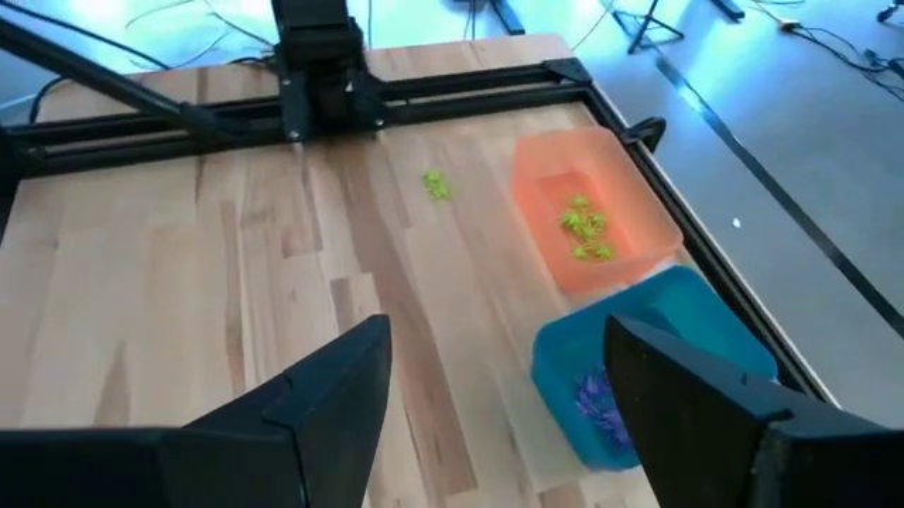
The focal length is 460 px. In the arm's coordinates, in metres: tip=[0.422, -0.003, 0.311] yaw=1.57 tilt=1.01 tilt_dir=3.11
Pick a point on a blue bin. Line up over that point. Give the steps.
Blue bin: at (673, 301)
Spot straight below the gripper: below the picture
Offset right in the picture ≈ 0.222 m
Offset up in the picture ≈ 0.195 m
Picture right, in the arm's axes = (cos(yaw), sin(yaw)) = (cos(1.57), sin(1.57)) = (0.001, 1.000)
Picture up, in the arm's axes = (-sin(yaw), cos(yaw)) = (-1.000, 0.001)
Move = offset right × picture right + offset up × picture up = 0.222 × (0.001, 1.000) + 0.195 × (-1.000, 0.001) = (-0.195, 0.222) m
Target = tip + move = (0.422, -0.003) + (-0.195, 0.222) = (0.227, 0.219) m
Length of the move = √((-0.195)² + 0.222²) = 0.295 m
Lined up already (within 0.02 m)? 0.295 ≥ 0.02, so no
